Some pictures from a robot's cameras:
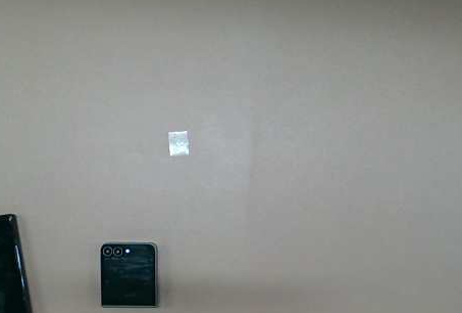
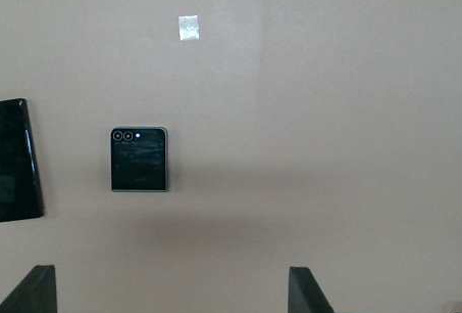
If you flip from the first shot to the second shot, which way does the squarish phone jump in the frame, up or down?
up
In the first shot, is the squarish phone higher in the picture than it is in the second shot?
no
